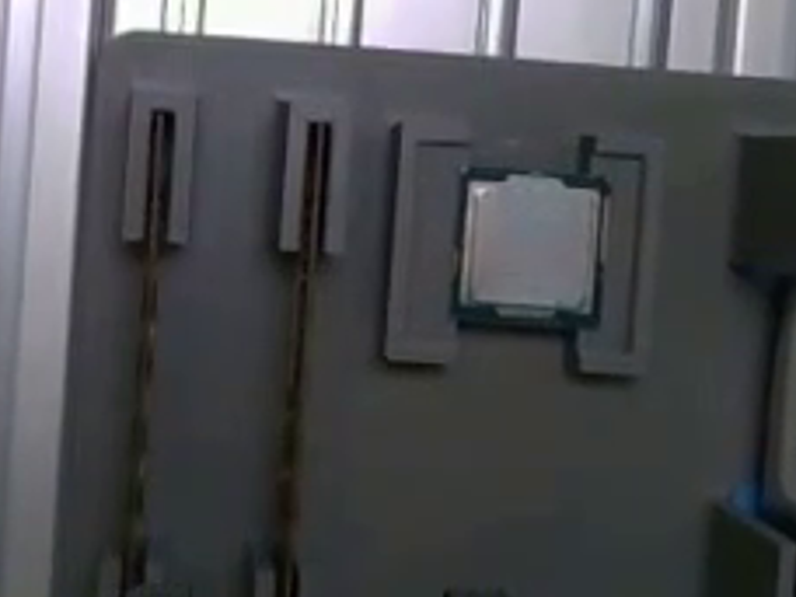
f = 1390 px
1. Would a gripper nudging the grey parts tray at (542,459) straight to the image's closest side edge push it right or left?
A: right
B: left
A: right
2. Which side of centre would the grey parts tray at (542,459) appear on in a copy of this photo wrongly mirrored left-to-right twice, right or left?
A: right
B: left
A: right
